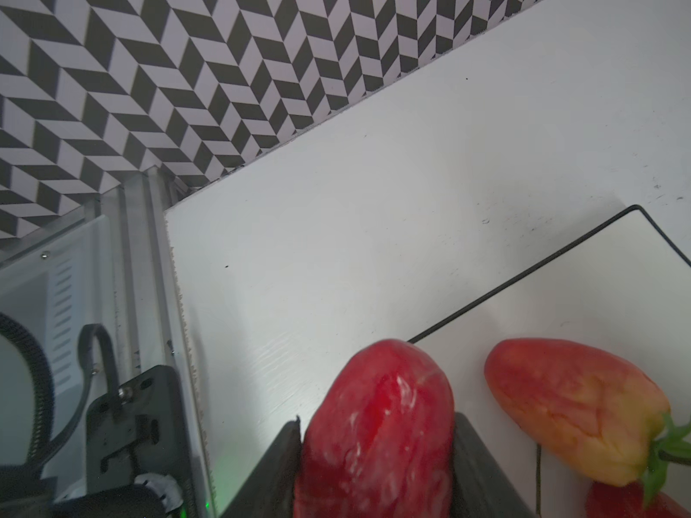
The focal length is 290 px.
Input: Figure out whether the red strawberry near (x=382, y=390) or the paler strawberry near (x=570, y=408) is nearer the camera.
Output: red strawberry
Input: From the camera, how far is the square black-rimmed plate near (x=593, y=277)? Answer in cm. Number only.
Output: 19.4
Input: Please give distance of the paler strawberry near (x=570, y=408) from the square black-rimmed plate near (x=593, y=277). Answer in cm. Number only.
Output: 10.2
Input: How much depth separates pixel (x=210, y=475) from pixel (x=362, y=92)? Answer in cm. Number only.
Output: 16.7
Input: How far from the camera would you say pixel (x=667, y=163) is? Answer in cm. Number only.
Output: 21.8
Input: As seen in the photo, which lies farther from the camera: pixel (x=45, y=263) or pixel (x=580, y=425)?
Output: pixel (x=45, y=263)
